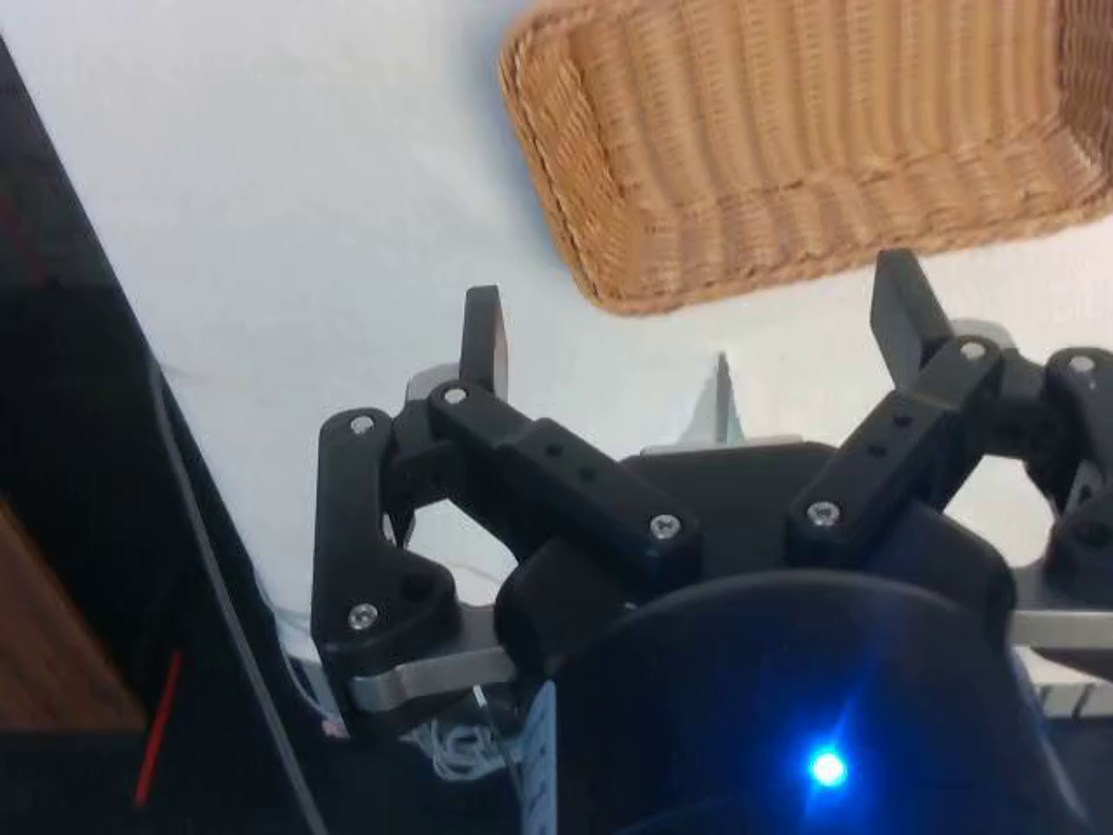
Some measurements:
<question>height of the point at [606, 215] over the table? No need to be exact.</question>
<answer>29 mm</answer>
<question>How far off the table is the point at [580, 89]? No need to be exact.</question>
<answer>18 mm</answer>
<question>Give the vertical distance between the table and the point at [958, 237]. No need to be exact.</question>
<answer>56 mm</answer>
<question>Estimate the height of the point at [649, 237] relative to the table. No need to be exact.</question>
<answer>21 mm</answer>
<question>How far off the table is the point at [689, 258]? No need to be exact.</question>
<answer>38 mm</answer>
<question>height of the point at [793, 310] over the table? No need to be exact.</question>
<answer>0 mm</answer>
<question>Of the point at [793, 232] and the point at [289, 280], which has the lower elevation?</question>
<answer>The point at [289, 280]</answer>
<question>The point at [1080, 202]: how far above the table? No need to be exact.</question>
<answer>51 mm</answer>
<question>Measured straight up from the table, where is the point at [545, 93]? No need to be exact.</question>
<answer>43 mm</answer>
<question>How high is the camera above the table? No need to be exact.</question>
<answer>523 mm</answer>
